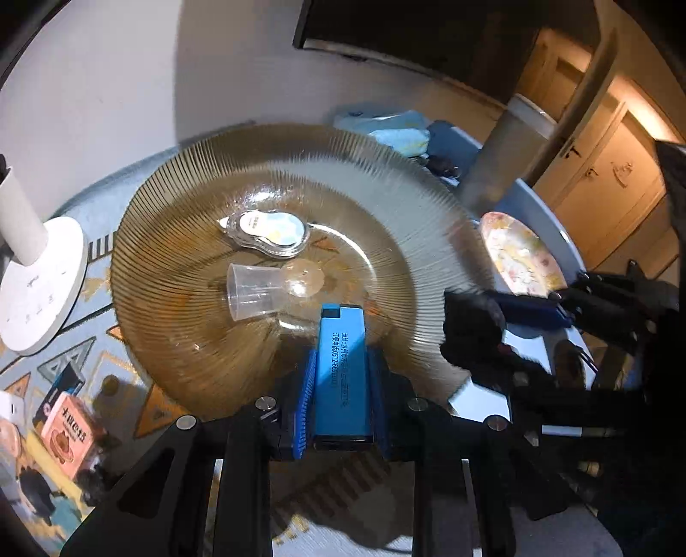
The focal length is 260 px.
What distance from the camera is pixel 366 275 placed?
0.783 feet

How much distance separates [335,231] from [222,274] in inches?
4.56

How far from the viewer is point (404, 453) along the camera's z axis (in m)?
0.06

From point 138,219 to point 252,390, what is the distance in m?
0.14

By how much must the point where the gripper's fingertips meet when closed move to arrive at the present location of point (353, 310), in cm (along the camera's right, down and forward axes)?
(0.7, -2.2, 0.5)

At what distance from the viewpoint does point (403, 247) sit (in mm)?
264

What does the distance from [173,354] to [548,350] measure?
401mm

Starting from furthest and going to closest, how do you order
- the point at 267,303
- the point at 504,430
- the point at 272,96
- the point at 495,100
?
the point at 495,100 > the point at 272,96 > the point at 267,303 > the point at 504,430

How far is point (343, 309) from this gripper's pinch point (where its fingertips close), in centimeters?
2.3

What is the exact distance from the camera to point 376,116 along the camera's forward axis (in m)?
0.30

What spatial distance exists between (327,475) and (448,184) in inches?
16.99

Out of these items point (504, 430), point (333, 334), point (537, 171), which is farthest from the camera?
point (537, 171)

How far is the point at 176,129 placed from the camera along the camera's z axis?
0.22 metres

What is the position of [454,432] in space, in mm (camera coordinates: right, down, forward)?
(33, 42, 61)

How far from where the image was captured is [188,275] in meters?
0.18

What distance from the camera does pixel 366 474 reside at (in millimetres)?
149

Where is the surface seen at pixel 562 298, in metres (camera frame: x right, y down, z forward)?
(0.115, 0.007, 0.101)

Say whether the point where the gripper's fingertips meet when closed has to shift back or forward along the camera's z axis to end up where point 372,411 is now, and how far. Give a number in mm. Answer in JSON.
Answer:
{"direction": "back", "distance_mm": 39}

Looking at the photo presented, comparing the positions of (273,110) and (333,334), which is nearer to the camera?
(333,334)

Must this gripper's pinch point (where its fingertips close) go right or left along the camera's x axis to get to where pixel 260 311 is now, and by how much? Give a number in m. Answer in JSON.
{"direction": "left", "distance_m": 0.059}

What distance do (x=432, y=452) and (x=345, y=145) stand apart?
0.866 feet

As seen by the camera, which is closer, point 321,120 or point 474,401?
point 474,401

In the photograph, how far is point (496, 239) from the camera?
0.33 m

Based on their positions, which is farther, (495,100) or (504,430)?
(495,100)

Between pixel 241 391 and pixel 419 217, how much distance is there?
21.9 centimetres

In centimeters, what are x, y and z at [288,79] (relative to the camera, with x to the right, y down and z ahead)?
(-6.5, -25.7, 24.9)

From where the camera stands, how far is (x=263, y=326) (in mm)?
188
